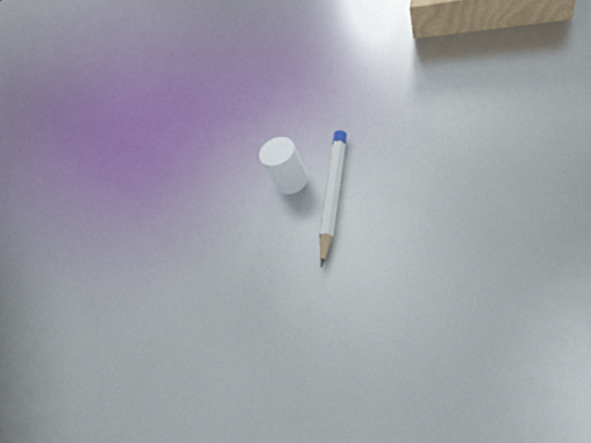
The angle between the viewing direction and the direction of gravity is 38°.
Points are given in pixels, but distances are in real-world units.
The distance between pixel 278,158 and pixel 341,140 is 0.051 m.
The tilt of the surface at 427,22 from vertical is 0°.
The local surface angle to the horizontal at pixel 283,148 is 0°.
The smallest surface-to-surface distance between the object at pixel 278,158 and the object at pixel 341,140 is 0.016 m.
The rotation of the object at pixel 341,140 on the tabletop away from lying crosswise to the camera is 81°.
